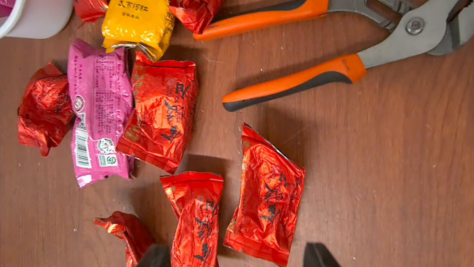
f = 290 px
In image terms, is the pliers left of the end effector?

no

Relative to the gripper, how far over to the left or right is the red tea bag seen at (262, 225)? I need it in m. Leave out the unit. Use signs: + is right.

+0.017

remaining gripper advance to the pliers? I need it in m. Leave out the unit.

0.126

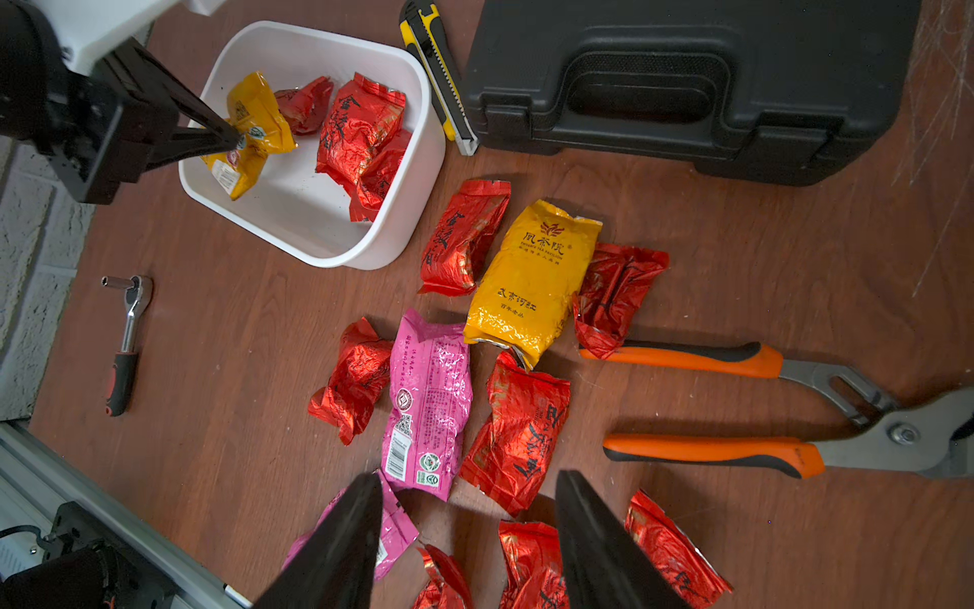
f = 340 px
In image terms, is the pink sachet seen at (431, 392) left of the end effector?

yes

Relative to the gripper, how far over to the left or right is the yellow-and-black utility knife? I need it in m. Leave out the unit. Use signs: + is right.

-0.048

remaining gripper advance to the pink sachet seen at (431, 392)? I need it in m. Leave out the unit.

0.126

